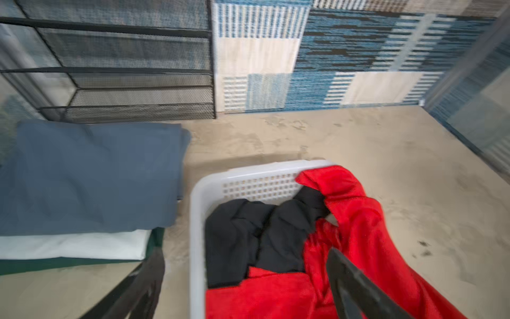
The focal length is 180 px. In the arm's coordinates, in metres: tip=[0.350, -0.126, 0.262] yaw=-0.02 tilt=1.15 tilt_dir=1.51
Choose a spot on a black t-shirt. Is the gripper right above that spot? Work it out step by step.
Black t-shirt: at (256, 234)
Where the gripper would land: (231, 287)
Error right in the image: about 0.039 m
Error up in the image: about 0.066 m
Image right, in the arm's axes = (cos(yaw), sin(yaw)) = (cos(-0.02), sin(-0.02)) = (1.000, -0.020)
Image up, in the arm's axes = (-sin(yaw), cos(yaw)) = (0.020, 1.000)
Move = error right * image right + error up * image up = 0.039 * (1.000, -0.020) + 0.066 * (0.020, 1.000) = (0.040, 0.065) m
Target = tip + move = (0.350, -0.126) + (0.040, 0.065) = (0.390, -0.061) m
Distance to move = sqrt(0.040^2 + 0.065^2) = 0.076 m
Lined up (within 0.02 m)? 0.076 >= 0.02, so no
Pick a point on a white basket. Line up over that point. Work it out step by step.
White basket: at (197, 221)
Where the gripper would land: (231, 287)
Error right in the image: about -0.049 m
Error up in the image: about 0.069 m
Image right, in the arm's axes = (cos(yaw), sin(yaw)) = (cos(-0.02), sin(-0.02)) = (1.000, -0.020)
Image up, in the arm's axes = (-sin(yaw), cos(yaw)) = (0.020, 1.000)
Move = error right * image right + error up * image up = -0.049 * (1.000, -0.020) + 0.069 * (0.020, 1.000) = (-0.048, 0.070) m
Target = tip + move = (0.350, -0.126) + (-0.048, 0.070) = (0.302, -0.056) m
Distance to move = sqrt((-0.048)^2 + 0.070^2) = 0.085 m
Lined up before the move (within 0.02 m)? 0.085 >= 0.02, so no
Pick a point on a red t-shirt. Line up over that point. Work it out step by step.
Red t-shirt: at (358, 221)
Where the gripper would land: (231, 287)
Error right in the image: about 0.188 m
Error up in the image: about 0.074 m
Image right, in the arm's axes = (cos(yaw), sin(yaw)) = (cos(-0.02), sin(-0.02)) = (1.000, -0.020)
Image up, in the arm's axes = (-sin(yaw), cos(yaw)) = (0.020, 1.000)
Move = error right * image right + error up * image up = 0.188 * (1.000, -0.020) + 0.074 * (0.020, 1.000) = (0.189, 0.070) m
Target = tip + move = (0.350, -0.126) + (0.189, 0.070) = (0.539, -0.056) m
Distance to move = sqrt(0.189^2 + 0.070^2) = 0.202 m
Lined up before the move (within 0.02 m)? 0.202 >= 0.02, so no
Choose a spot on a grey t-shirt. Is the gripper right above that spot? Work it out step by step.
Grey t-shirt: at (91, 177)
Where the gripper would land: (231, 287)
Error right in the image: about -0.247 m
Error up in the image: about 0.149 m
Image right, in the arm's axes = (cos(yaw), sin(yaw)) = (cos(-0.02), sin(-0.02)) = (1.000, -0.020)
Image up, in the arm's axes = (-sin(yaw), cos(yaw)) = (0.020, 1.000)
Move = error right * image right + error up * image up = -0.247 * (1.000, -0.020) + 0.149 * (0.020, 1.000) = (-0.244, 0.154) m
Target = tip + move = (0.350, -0.126) + (-0.244, 0.154) = (0.106, 0.028) m
Distance to move = sqrt((-0.244)^2 + 0.154^2) = 0.289 m
Lined up (within 0.02 m)? 0.289 >= 0.02, so no
